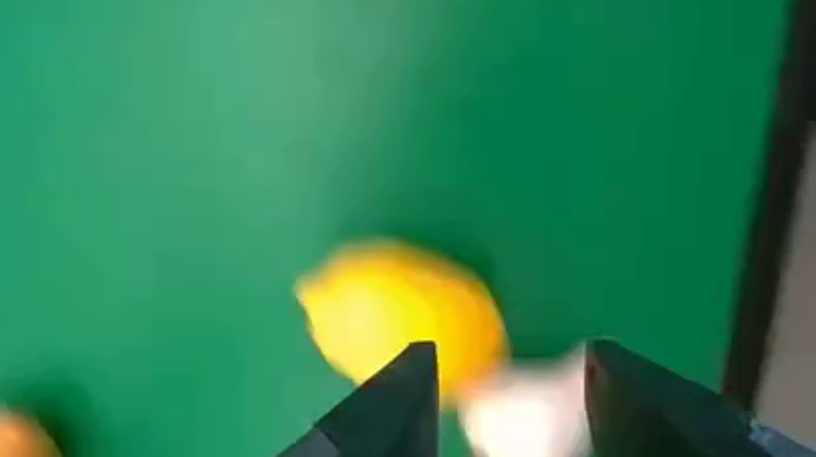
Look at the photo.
Shifting the white garlic bulb near (x=526, y=427) which way, right or left in the camera view, would widen the horizontal gap between it and the yellow lemon near (x=399, y=309)? Answer: right
Sweeping your eyes right to left across the picture, which one do you see second, the white garlic bulb near (x=526, y=427) or the yellow lemon near (x=399, y=309)? Answer: the yellow lemon
